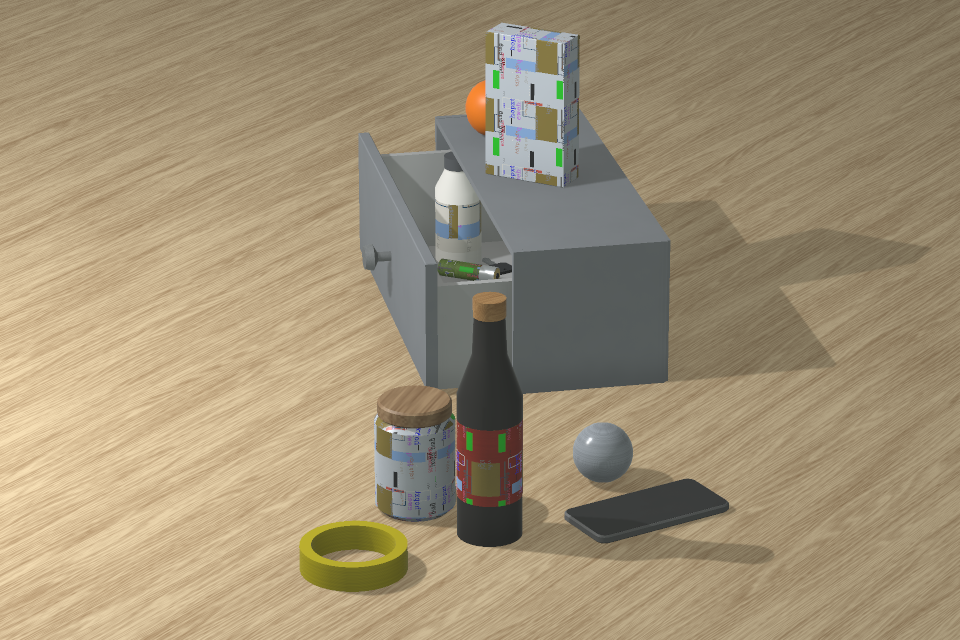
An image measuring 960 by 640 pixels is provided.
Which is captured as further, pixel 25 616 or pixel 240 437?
pixel 240 437

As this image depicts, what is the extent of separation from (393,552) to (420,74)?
1419 mm

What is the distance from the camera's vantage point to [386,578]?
10.931 ft

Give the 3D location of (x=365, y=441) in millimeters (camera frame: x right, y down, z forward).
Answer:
(-110, 117, 3629)

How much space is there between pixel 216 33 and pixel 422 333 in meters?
1.20

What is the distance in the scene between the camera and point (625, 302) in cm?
372.1

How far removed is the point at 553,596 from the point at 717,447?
0.36 meters

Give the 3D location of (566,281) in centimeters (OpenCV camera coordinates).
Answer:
(8.5, -3.8, 370.0)

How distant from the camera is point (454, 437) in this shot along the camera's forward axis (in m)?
3.45

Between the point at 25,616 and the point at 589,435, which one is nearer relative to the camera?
the point at 25,616

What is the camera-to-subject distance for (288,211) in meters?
4.22

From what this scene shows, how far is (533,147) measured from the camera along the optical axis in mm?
3849

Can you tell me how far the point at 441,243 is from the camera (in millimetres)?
4032

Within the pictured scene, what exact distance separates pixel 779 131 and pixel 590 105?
242 millimetres

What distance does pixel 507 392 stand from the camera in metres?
3.36

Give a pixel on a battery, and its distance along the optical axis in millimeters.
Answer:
[467, 270], 3985 millimeters

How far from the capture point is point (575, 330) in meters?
3.72

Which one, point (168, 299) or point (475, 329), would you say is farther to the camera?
point (168, 299)
